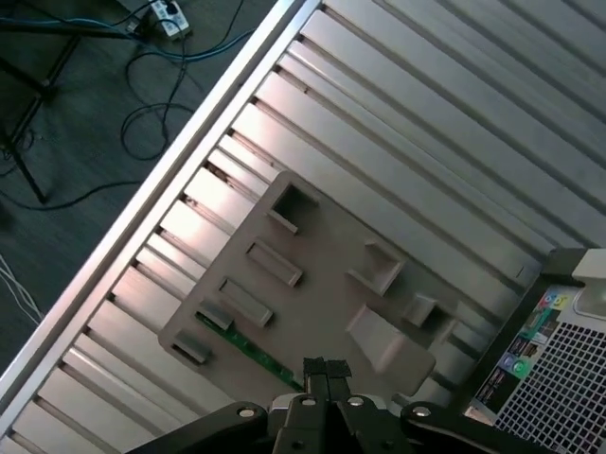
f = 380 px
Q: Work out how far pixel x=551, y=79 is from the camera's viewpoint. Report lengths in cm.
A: 38.1 centimetres
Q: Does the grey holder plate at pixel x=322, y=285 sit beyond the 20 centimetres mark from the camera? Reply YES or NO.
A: YES
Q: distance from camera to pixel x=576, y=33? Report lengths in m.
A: 0.381 metres
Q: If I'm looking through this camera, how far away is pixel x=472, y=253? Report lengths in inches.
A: 14.7 inches
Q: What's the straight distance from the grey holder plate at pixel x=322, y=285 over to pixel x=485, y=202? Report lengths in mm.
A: 184 millimetres
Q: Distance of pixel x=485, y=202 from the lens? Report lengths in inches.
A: 14.8 inches
